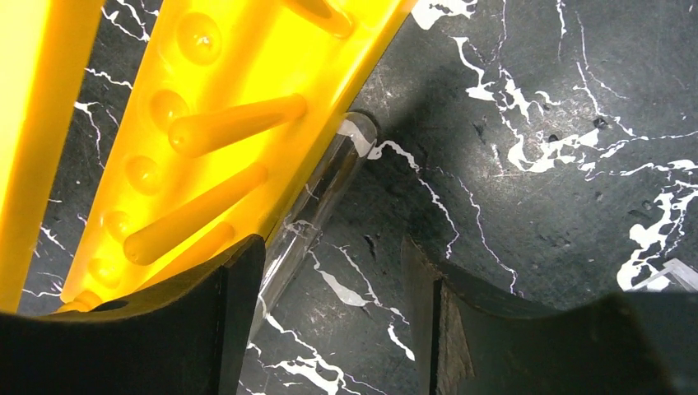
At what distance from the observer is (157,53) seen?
13.1cm

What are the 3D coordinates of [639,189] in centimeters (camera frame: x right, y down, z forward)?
(10.9, -0.4, 13.2)

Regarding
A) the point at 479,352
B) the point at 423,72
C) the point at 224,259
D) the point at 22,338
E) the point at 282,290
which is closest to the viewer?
the point at 22,338

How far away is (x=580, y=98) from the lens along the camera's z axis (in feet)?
0.41

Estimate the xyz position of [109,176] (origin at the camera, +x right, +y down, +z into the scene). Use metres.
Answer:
(-0.106, -0.011, 0.156)

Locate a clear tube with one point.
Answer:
[325,185]

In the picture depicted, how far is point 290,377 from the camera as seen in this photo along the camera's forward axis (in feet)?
0.65

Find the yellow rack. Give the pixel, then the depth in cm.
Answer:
(206,123), 7.1 cm

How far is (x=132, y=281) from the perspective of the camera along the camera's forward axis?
0.571 feet

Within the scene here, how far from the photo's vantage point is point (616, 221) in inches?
5.41

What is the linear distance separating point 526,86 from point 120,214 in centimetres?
17.8

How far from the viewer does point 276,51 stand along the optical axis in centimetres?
12.4

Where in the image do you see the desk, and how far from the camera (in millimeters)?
[536, 206], 141 millimeters

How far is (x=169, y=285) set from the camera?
91mm

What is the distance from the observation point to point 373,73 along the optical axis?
0.14 metres

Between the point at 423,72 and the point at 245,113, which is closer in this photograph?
the point at 245,113

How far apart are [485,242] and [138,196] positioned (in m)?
0.15

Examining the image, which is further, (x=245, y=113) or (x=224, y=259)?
(x=224, y=259)

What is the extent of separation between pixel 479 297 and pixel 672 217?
108 millimetres

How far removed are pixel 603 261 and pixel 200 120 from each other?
6.19 inches
